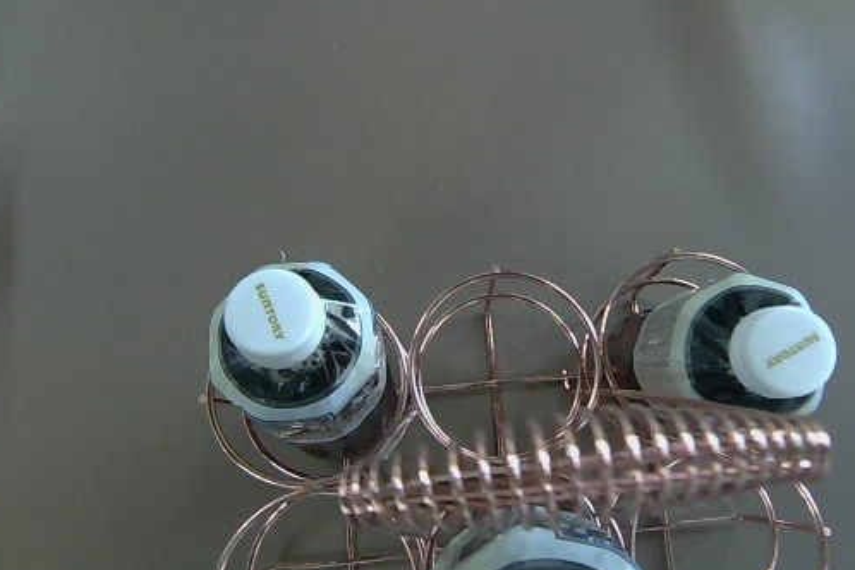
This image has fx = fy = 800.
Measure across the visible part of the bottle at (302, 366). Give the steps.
True span ≈ 5.7 cm
Endpoints: (254, 422), (363, 298)
Apparent span = √((363 - 254)² + (422 - 298)²) = 165 px
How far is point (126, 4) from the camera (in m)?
0.504
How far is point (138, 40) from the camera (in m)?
0.498
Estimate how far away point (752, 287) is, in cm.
29.3
